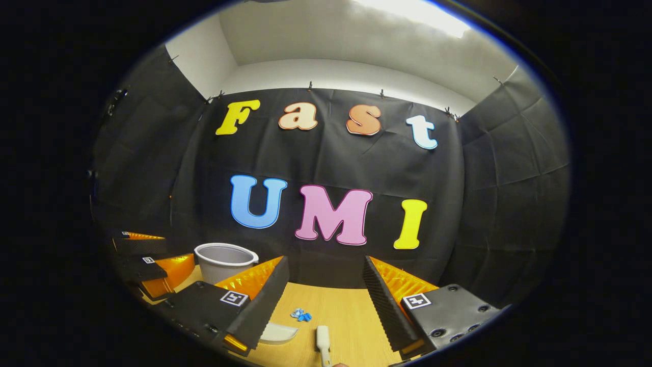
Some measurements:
(1) Can you tell me whether point column 335, row 68 or point column 461, row 207 is closer to the camera?
Solution: point column 461, row 207
(2) depth of point column 272, row 221
(Unit: m)
Solution: 0.740
(3) 1.8 m — is point column 231, row 182 closer than that to the camera?
Solution: Yes.
(4) How far off is point column 296, row 148 from whoever took this picture (m)?
Solution: 0.807
(5) Could you check if point column 429, row 198 is closer to the camera than 1.6 m?
Solution: Yes.
